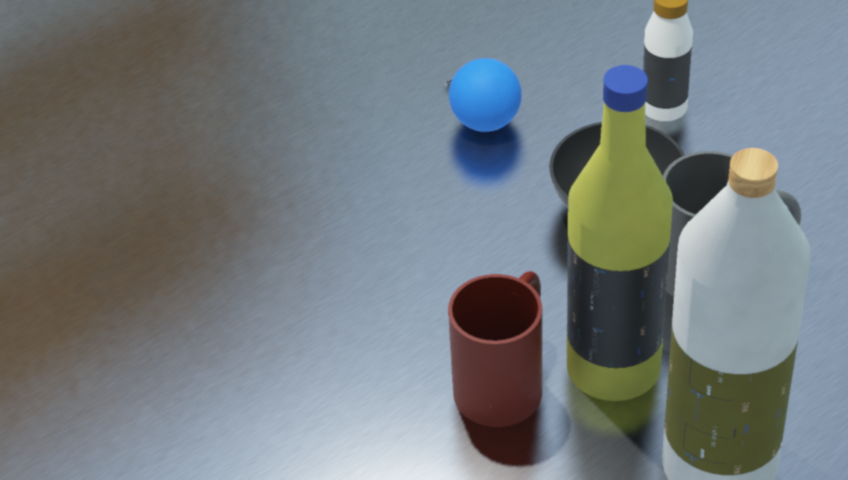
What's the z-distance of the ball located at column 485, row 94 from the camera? 1.57 m
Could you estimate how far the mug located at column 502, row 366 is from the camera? 1.32 m
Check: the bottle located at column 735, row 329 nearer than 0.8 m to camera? Nope
